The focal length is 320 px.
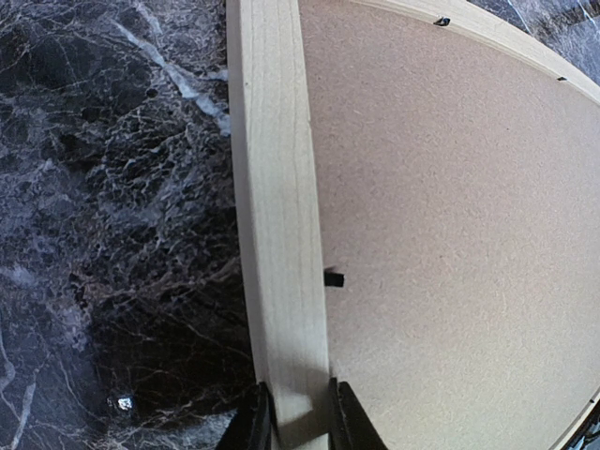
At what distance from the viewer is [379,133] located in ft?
0.358

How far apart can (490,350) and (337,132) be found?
12.6 cm

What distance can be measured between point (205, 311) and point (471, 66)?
0.521 ft

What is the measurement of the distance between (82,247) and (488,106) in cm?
18.0

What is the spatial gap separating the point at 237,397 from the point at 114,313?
5.3 cm

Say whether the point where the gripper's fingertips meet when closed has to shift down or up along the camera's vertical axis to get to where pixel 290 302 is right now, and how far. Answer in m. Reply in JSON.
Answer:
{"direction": "up", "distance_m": 0.033}

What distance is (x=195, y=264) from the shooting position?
0.326ft

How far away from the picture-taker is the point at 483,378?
12.8 centimetres

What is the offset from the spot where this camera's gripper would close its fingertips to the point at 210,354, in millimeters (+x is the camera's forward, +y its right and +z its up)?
(9, -30, 10)

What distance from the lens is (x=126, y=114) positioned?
0.090 meters

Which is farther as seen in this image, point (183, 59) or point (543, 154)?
point (543, 154)

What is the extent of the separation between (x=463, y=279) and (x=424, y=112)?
0.071 meters

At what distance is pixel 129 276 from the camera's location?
0.092 metres

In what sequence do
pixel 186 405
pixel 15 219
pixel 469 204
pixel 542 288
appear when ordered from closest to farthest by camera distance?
pixel 15 219
pixel 186 405
pixel 469 204
pixel 542 288

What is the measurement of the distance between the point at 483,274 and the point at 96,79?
0.171 m

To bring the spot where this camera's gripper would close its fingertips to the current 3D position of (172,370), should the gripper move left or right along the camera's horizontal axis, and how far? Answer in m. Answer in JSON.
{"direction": "left", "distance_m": 0.043}

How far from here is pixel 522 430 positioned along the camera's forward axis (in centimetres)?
14.8

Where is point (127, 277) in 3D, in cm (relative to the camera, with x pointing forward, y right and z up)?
(9.2, -5.2, -1.6)

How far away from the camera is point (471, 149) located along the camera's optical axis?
0.124 metres

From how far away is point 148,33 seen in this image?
0.090m

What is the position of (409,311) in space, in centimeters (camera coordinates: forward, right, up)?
(11.2, 4.4, -3.2)

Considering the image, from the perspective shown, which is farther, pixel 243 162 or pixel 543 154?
pixel 543 154

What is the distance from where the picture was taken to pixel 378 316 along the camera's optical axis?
0.108 metres

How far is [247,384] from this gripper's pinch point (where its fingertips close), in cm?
2.3

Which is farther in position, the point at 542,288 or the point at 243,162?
the point at 542,288

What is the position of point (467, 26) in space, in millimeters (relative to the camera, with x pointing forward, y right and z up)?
(122, 87, 99)

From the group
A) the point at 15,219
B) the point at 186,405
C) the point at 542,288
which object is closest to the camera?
the point at 15,219
